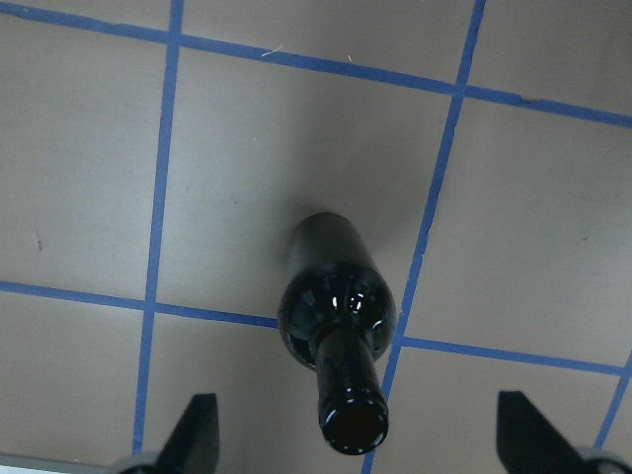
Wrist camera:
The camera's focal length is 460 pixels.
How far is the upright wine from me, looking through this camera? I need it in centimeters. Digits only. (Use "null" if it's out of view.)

25.6

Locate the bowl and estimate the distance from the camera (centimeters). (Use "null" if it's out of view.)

null

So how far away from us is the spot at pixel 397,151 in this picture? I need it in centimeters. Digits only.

40.1

